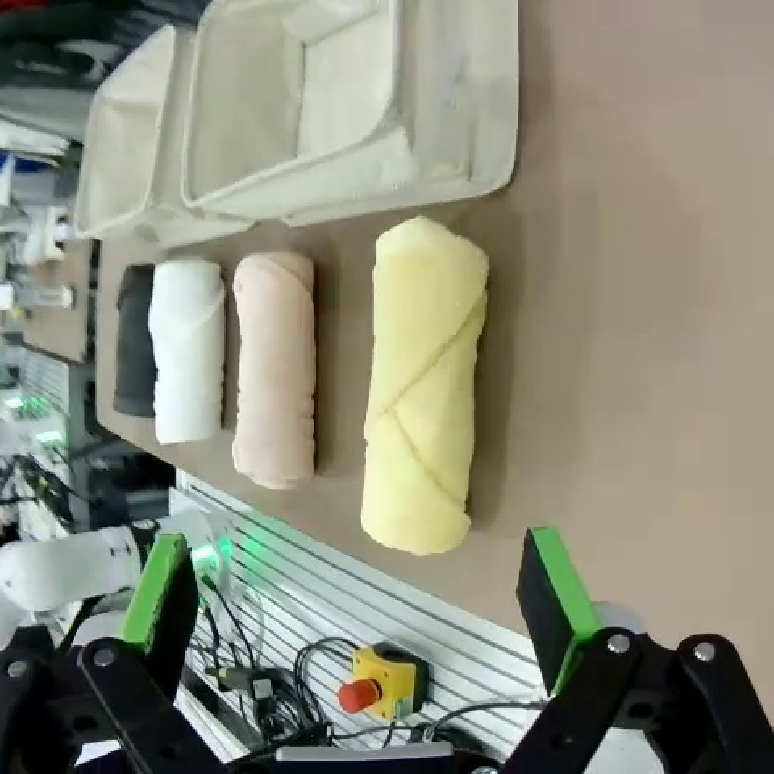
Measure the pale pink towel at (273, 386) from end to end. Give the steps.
Real size ≈ 21.1 cm
Edge pixels: (273, 487), (275, 254)
Size in pixels = √((275 − 273)² + (487 − 254)²) = 233 px
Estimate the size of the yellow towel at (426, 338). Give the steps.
Real size ≈ 22.0 cm
Edge pixels: (414, 552), (434, 223)
Size in pixels = √((434 − 414)² + (552 − 223)²) = 330 px
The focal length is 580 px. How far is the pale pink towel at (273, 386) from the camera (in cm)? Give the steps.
Depth = focal length × real size / size in pixels = 580 × 21.1 / 233 = 52.5 cm
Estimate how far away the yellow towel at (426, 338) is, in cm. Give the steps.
Depth = focal length × real size / size in pixels = 580 × 22.0 / 330 = 38.7 cm
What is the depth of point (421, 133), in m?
0.323
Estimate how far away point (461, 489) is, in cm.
39.5
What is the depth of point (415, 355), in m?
0.372
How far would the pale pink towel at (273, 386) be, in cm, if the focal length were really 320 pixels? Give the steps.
Depth = focal length × real size / size in pixels = 320 × 21.1 / 233 = 29.0 cm
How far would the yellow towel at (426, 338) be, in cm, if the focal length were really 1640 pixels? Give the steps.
Depth = focal length × real size / size in pixels = 1640 × 22.0 / 330 = 109.3 cm
